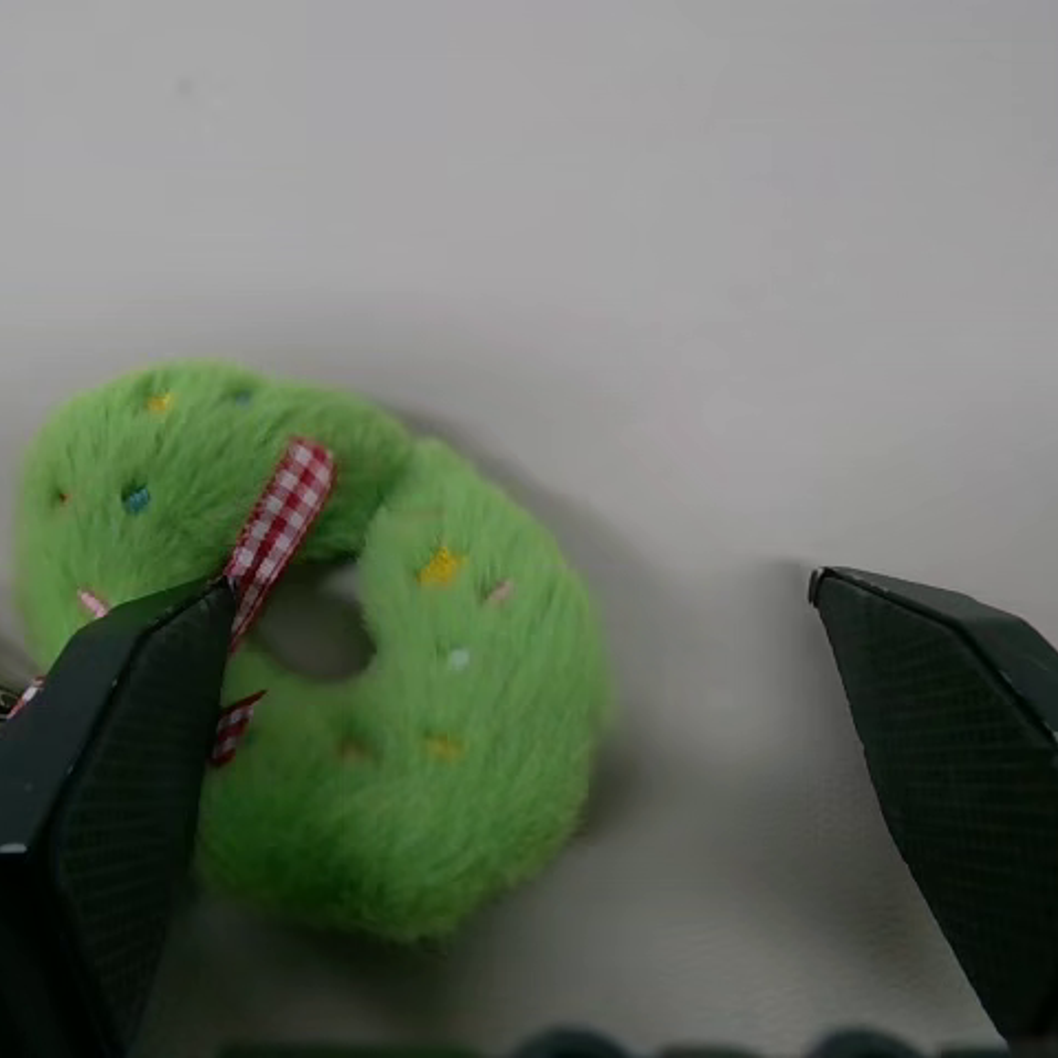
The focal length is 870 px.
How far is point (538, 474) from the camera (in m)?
0.12
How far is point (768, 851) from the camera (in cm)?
9.6
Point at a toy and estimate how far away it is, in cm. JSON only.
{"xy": [402, 704], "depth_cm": 9.2}
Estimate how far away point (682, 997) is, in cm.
9.0
